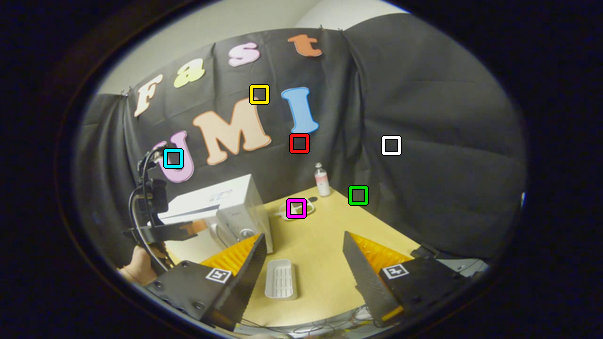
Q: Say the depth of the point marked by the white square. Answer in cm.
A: 74.1 centimetres
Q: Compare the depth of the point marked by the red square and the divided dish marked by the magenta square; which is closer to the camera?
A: the divided dish marked by the magenta square
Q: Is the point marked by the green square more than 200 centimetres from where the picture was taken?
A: no
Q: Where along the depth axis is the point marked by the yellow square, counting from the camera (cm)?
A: 67.9 centimetres
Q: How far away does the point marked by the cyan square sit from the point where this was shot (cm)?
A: 63.1 centimetres
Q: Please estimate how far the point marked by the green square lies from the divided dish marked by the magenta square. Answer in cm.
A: 51.8 centimetres
